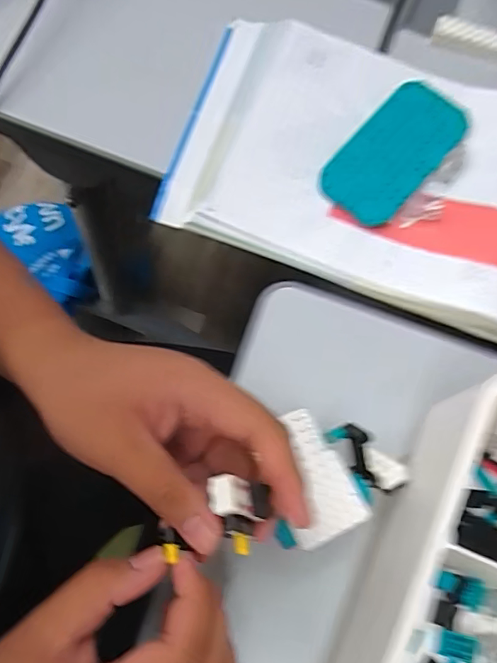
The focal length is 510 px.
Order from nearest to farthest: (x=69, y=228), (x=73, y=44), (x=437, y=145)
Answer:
(x=437, y=145) < (x=73, y=44) < (x=69, y=228)

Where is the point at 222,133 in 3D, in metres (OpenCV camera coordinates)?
(-0.025, -0.146, 0.441)

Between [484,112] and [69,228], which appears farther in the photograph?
[69,228]

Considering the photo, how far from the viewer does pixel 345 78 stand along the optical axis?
450 millimetres

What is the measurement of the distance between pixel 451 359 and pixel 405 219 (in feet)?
0.357

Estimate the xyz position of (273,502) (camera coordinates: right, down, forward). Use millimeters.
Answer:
(11, 84, 234)

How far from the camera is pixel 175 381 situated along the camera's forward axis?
0.229 meters

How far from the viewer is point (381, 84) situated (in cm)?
45.0

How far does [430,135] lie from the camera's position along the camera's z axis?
0.434 metres

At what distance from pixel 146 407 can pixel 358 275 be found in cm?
22.1

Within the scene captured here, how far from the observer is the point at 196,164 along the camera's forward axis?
1.401ft

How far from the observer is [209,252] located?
3.141 ft

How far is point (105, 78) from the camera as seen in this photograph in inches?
20.48

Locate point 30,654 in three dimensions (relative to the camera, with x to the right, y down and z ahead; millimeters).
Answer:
(-91, 134, 182)

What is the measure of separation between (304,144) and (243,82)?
0.264 feet

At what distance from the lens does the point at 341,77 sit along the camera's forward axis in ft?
1.478

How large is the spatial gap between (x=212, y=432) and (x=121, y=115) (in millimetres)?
398

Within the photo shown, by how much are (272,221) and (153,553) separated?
0.262 metres

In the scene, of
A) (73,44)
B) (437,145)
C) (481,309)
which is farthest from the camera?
(73,44)

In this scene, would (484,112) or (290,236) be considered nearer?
(290,236)

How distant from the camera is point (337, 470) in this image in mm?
310

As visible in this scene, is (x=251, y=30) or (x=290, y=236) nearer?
(x=290, y=236)

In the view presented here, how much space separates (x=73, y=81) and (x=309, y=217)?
0.897ft
